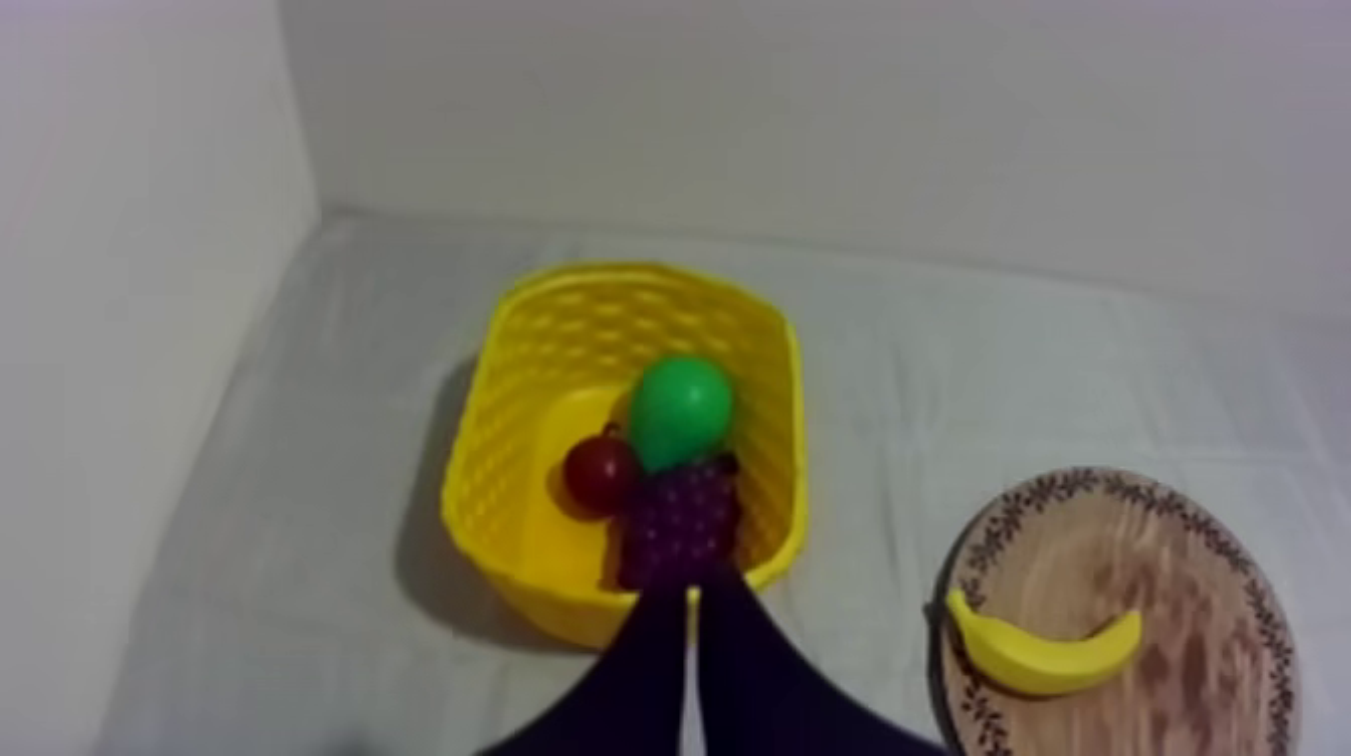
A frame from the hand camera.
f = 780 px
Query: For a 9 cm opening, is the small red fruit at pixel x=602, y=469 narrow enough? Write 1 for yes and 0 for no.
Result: 1
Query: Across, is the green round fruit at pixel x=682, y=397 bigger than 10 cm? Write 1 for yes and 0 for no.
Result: 0
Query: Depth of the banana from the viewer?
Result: roughly 40.6 cm
